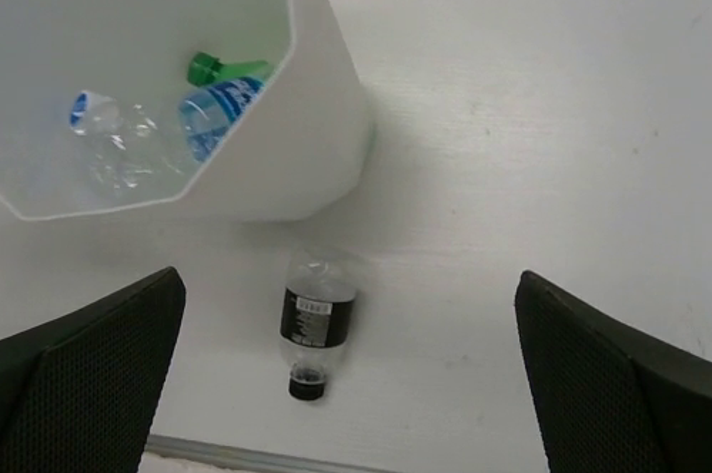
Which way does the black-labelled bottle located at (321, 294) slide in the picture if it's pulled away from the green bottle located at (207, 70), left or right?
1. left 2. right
2.
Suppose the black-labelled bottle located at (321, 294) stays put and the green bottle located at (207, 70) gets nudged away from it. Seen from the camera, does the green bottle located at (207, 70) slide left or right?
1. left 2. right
1.
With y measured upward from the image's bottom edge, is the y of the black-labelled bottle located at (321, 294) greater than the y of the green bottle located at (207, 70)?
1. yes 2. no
2.
